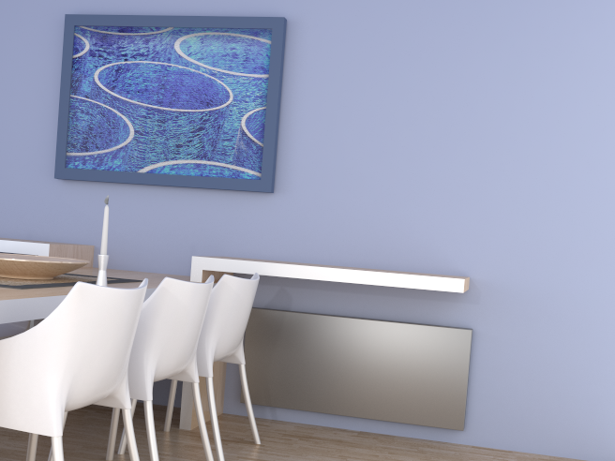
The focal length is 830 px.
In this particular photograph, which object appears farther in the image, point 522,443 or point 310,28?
point 310,28

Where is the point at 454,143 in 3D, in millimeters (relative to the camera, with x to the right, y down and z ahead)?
(733, -432, 4180)

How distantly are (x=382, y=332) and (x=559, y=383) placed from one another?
0.89 metres

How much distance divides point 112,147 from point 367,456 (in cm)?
215

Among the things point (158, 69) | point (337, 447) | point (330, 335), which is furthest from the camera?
point (158, 69)

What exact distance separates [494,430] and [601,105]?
1.67m

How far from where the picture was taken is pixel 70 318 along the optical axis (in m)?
2.26

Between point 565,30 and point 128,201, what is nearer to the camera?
point 565,30

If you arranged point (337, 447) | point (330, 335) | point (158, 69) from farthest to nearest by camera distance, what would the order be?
point (158, 69)
point (330, 335)
point (337, 447)

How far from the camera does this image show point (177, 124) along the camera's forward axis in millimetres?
4463

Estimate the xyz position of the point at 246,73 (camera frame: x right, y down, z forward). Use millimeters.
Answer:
(-320, -815, 4382)

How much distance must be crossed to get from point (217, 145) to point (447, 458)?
77.5 inches

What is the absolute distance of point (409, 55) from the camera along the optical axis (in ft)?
13.9

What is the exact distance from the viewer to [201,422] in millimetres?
3231

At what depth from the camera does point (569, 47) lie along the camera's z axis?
4.06 meters

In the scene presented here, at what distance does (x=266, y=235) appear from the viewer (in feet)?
14.4

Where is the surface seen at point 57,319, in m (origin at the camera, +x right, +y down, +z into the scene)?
(-0.68, 0.24, 2.26)

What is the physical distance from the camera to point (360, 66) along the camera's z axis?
14.1 ft

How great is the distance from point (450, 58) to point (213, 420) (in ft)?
7.01

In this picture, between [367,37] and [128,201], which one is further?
[128,201]

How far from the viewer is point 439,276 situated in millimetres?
3744

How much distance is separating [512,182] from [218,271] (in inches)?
59.1

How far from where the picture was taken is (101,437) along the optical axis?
371 cm
